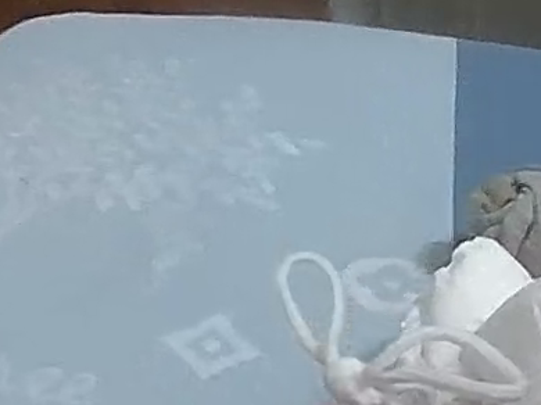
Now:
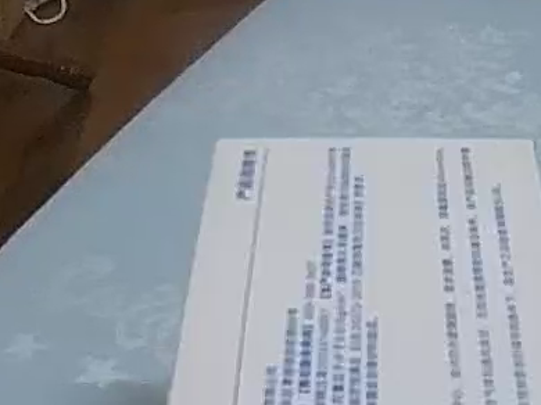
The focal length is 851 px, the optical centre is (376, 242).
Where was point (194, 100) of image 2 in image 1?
out of view
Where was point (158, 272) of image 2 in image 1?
out of view
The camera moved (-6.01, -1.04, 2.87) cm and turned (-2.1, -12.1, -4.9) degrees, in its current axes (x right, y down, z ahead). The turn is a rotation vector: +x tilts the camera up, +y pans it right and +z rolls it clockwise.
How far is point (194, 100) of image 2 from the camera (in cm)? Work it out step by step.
In image 1: out of view, so can't triangulate
Depth by eye ≈ 35.4 cm
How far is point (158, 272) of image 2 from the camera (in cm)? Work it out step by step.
In image 1: out of view, so can't triangulate
Depth by eye ≈ 26.4 cm
